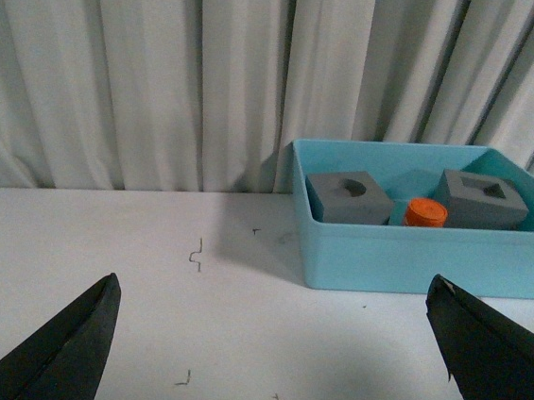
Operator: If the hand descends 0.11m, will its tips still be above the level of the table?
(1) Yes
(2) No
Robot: (1) Yes
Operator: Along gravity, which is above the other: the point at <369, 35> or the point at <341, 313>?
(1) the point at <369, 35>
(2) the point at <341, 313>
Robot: (1) the point at <369, 35>
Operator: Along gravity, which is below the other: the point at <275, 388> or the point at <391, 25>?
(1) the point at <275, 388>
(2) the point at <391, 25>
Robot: (1) the point at <275, 388>
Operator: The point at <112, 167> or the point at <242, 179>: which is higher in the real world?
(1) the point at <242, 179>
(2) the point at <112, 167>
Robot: (2) the point at <112, 167>
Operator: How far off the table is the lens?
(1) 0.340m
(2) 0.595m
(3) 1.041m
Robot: (1) 0.340m
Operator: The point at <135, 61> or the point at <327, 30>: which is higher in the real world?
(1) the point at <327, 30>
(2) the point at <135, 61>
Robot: (1) the point at <327, 30>
